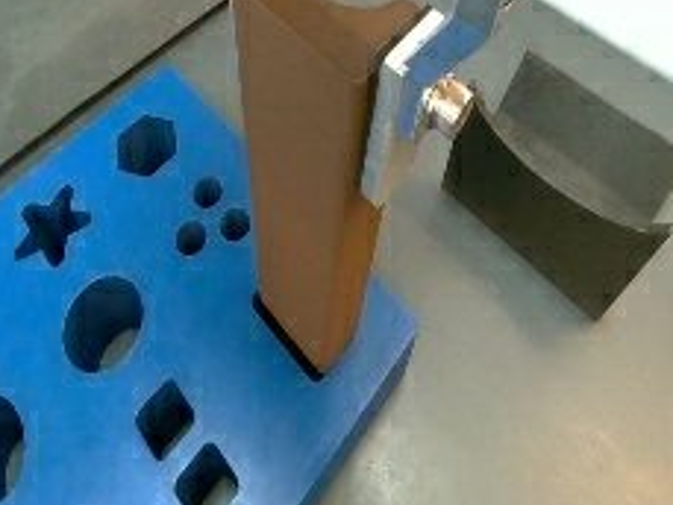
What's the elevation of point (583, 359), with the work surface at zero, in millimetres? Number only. 0
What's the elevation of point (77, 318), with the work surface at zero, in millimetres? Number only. 39
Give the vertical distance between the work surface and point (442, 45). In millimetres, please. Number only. 202
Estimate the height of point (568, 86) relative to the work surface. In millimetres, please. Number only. 33
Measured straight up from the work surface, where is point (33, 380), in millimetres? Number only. 48
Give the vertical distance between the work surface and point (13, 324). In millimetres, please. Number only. 48
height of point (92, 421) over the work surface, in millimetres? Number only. 48
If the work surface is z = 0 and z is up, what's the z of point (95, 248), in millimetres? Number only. 48
